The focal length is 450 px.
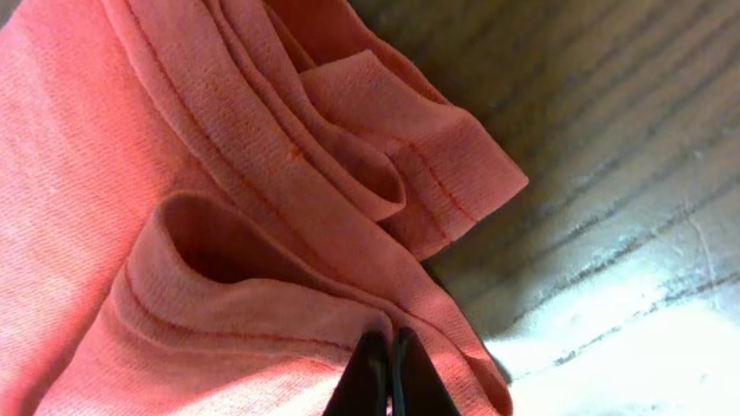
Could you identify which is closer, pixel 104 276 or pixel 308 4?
pixel 308 4

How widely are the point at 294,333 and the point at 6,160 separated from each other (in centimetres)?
7.0

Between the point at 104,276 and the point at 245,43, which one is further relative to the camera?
the point at 104,276

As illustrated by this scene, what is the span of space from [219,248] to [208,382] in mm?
32

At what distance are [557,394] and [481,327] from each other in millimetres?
24

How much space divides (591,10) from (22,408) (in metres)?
0.16

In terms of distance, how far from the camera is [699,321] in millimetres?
86

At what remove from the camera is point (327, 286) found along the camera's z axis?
0.09 meters

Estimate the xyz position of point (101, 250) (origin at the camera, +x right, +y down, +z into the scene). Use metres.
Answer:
(-0.058, 0.009, 0.099)

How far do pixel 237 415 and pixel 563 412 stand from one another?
0.246 feet

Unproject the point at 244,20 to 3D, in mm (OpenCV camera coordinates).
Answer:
(-22, -32, 78)

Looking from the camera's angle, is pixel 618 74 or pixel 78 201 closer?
pixel 618 74

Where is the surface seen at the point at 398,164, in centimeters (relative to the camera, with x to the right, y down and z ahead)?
(0.5, -0.8, 8.4)

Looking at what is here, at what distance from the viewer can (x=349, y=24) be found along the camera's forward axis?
7.8cm

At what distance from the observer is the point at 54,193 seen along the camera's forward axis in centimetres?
9.5

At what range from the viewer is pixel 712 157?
7.5 centimetres

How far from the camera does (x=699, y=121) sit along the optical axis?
0.07m

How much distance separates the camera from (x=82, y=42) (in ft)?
0.28

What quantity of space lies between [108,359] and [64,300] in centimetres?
1.9

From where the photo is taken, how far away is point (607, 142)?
0.255ft

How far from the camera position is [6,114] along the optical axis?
0.09 m
